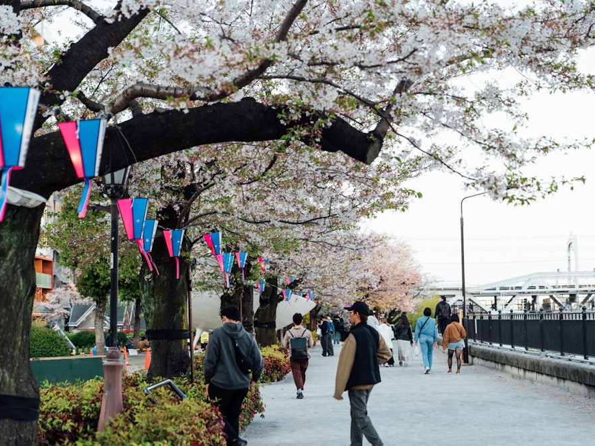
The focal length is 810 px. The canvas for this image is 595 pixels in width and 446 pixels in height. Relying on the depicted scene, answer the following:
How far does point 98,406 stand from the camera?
27.3ft

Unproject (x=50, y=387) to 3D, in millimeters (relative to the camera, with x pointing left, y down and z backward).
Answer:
(2764, 1843, -9029)

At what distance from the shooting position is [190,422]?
7.70 m

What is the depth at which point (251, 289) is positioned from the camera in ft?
85.4

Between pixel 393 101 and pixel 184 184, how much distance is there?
677 centimetres

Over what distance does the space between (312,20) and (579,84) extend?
2.72 metres

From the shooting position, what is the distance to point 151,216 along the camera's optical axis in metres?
13.2

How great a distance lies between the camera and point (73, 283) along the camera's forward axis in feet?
239

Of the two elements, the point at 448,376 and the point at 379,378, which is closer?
the point at 379,378

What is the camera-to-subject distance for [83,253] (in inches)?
811

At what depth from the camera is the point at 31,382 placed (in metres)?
6.76

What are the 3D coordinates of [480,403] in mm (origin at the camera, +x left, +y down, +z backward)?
(-3278, 3230, -14450)

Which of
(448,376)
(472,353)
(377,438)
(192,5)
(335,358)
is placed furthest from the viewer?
(335,358)

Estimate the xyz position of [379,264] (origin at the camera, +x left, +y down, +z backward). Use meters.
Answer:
(-7.70, 3.88, -75.53)

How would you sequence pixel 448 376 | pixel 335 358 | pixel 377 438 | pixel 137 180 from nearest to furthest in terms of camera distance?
pixel 377 438, pixel 137 180, pixel 448 376, pixel 335 358

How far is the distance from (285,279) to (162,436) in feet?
77.0

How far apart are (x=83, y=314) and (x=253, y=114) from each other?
62.6m

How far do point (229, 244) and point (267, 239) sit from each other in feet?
10.7

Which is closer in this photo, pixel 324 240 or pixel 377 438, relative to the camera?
pixel 377 438

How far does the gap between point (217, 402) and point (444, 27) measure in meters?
4.85

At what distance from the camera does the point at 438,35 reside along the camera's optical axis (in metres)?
6.36

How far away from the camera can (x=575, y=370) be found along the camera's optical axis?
15.6 metres

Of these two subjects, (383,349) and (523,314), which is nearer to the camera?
(383,349)
